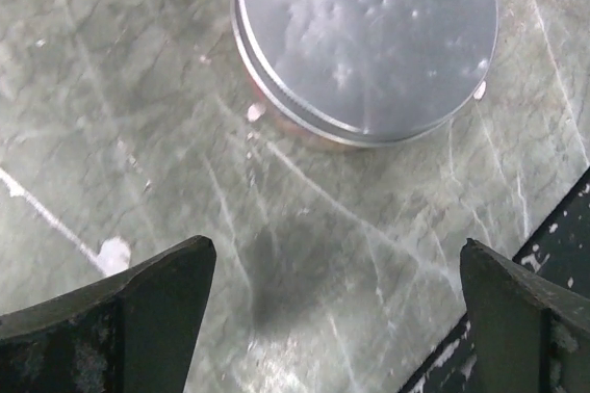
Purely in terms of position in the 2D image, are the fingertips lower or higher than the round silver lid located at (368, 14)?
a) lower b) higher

a

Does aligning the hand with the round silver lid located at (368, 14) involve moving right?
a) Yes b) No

a

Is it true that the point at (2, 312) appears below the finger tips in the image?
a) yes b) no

a

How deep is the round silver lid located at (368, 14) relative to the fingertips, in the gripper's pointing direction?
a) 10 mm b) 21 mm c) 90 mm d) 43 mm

d

